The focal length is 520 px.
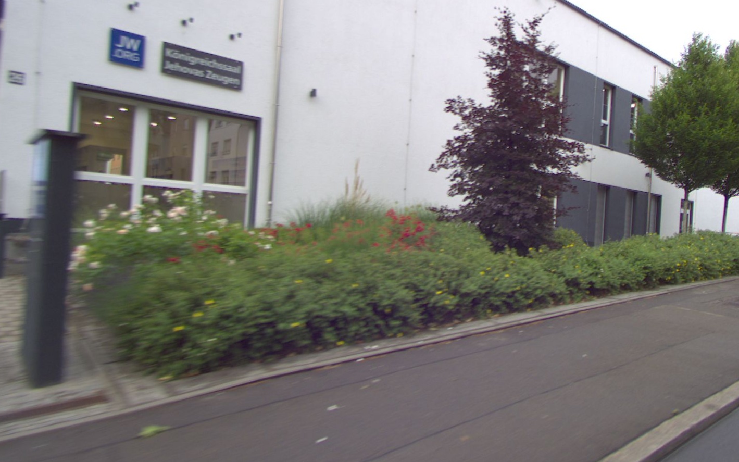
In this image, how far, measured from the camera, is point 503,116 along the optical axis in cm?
1125

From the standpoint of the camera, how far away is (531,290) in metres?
7.10

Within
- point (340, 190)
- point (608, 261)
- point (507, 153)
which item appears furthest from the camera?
point (340, 190)

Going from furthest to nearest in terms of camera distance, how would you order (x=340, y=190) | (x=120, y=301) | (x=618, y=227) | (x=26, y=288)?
(x=618, y=227), (x=340, y=190), (x=26, y=288), (x=120, y=301)

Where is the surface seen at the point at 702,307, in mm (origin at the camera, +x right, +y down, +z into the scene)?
(4985, 1105, 7385)

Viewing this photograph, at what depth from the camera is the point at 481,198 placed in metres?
11.3

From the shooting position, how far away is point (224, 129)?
1518cm

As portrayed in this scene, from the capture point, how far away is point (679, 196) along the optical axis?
984 inches

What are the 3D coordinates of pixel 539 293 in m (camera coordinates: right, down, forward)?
(2.44, 0.86, 7.25)

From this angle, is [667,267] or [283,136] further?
[283,136]

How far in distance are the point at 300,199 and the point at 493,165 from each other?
4.59 meters

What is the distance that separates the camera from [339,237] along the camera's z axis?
7.50 m

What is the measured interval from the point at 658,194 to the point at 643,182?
6.88ft

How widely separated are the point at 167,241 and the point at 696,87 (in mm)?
17454

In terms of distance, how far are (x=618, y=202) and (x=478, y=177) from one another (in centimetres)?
1303

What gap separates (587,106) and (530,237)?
11206 millimetres

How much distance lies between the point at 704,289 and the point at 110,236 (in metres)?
9.70

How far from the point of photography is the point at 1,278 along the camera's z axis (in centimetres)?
804

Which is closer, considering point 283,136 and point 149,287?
point 149,287

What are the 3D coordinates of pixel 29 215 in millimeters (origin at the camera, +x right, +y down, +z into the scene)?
(-5831, -270, 9466)

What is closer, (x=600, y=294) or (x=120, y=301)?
(x=120, y=301)

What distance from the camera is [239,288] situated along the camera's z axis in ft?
15.9

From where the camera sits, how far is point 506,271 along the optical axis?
6.96m
